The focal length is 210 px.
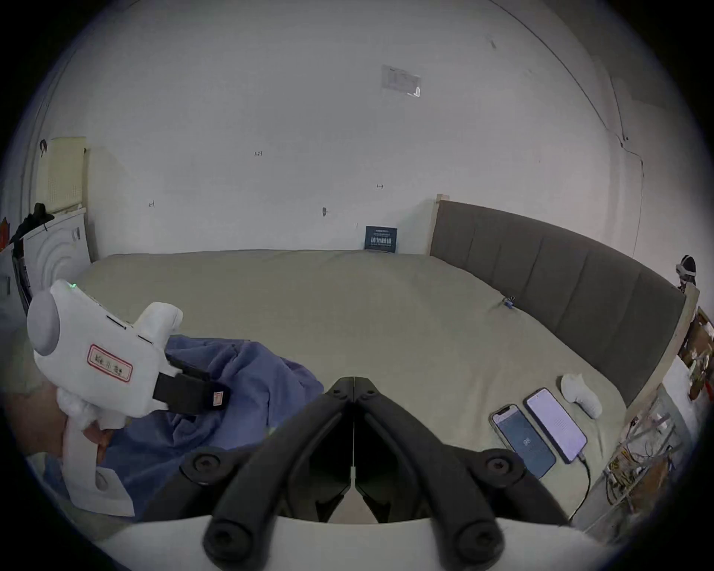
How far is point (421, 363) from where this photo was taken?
355 millimetres

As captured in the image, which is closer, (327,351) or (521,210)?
(327,351)

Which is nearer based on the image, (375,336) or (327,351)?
(327,351)

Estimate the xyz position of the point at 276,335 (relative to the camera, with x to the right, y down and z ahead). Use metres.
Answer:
(-0.157, 0.097, 0.386)

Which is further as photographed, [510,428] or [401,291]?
[401,291]

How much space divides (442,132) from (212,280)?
1.315m

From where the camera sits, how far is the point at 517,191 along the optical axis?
46.11 inches

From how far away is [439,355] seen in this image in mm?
375

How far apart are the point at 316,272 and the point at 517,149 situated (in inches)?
64.86

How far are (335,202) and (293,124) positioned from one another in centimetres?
45.2

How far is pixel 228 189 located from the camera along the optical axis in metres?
0.827

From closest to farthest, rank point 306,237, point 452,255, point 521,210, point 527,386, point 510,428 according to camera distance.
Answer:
1. point 510,428
2. point 527,386
3. point 452,255
4. point 306,237
5. point 521,210

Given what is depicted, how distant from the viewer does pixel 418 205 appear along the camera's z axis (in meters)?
1.080

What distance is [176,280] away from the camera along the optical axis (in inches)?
21.26

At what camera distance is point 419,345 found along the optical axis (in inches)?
15.83

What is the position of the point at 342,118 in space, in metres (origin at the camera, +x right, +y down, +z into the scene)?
(-0.071, -0.809, 0.810)

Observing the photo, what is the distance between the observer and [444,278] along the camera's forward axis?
28.57 inches

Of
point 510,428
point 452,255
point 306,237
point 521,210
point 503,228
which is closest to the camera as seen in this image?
point 510,428

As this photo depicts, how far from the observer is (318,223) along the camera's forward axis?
3.308 ft

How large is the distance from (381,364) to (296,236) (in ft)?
2.742

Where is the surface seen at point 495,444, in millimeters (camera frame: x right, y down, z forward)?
(200, 229, 203)

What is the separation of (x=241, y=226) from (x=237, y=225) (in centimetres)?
2.4

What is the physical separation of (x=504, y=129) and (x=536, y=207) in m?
0.713
